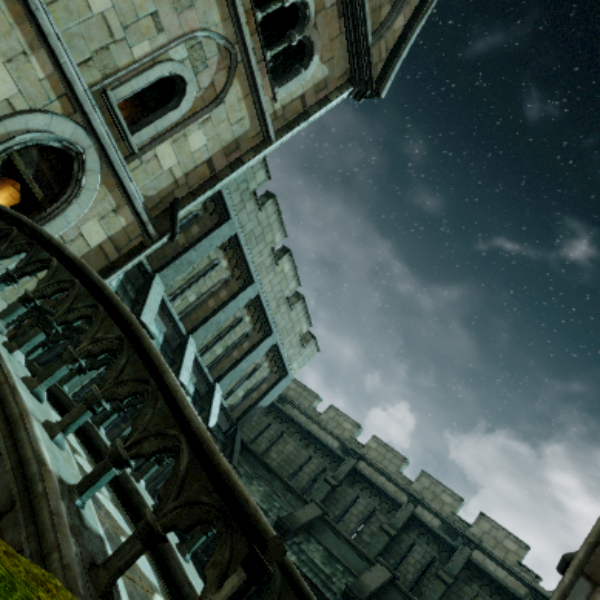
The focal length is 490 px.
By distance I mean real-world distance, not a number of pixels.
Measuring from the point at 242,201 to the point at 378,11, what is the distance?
7.25 m

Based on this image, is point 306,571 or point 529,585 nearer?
point 306,571

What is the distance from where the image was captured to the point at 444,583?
21.2 m

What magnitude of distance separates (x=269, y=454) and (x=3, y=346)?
78.2ft

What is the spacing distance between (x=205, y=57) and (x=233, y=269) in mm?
8411

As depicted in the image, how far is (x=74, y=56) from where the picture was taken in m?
9.50

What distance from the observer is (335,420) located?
1088 inches

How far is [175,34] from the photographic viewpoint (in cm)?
1084

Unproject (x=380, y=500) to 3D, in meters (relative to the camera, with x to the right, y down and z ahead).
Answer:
(3.75, 9.68, 24.44)

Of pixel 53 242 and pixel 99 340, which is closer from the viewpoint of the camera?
pixel 99 340

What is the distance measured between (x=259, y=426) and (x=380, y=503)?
7.86 metres

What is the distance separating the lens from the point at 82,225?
10.8 metres

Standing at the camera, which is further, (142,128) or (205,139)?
(205,139)

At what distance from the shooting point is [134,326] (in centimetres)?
459

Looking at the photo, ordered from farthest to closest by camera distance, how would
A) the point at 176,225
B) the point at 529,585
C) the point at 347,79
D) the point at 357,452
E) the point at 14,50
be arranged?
the point at 357,452
the point at 529,585
the point at 347,79
the point at 176,225
the point at 14,50

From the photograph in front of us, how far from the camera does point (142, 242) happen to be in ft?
39.8

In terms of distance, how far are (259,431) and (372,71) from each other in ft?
65.5

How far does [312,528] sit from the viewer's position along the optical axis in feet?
68.9

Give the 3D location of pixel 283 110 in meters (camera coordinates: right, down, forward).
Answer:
(-0.54, -5.45, 14.07)

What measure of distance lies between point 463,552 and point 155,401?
72.8 feet

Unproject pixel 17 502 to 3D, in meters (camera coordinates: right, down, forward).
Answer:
(-2.02, 1.44, 3.37)

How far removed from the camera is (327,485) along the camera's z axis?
2487 cm

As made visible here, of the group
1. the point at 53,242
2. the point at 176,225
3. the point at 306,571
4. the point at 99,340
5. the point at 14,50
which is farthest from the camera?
the point at 306,571
